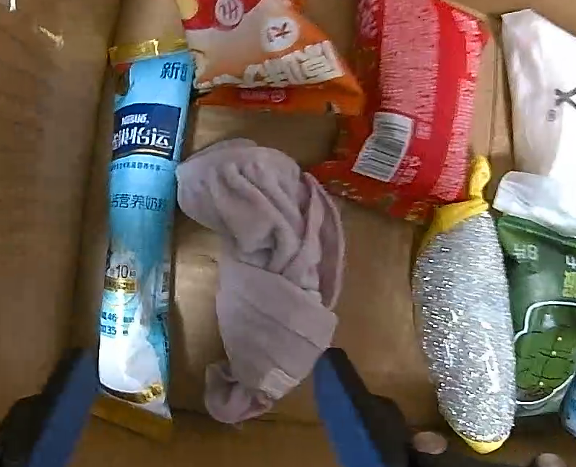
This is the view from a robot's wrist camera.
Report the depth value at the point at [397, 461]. The depth is 7.7 cm.
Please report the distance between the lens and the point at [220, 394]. That's 17.5 cm.
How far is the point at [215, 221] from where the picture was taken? Its depth is about 15.9 cm.
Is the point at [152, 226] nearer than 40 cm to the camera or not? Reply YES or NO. YES
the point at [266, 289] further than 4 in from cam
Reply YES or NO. YES
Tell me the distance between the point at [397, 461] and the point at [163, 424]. Around 12.4 cm.
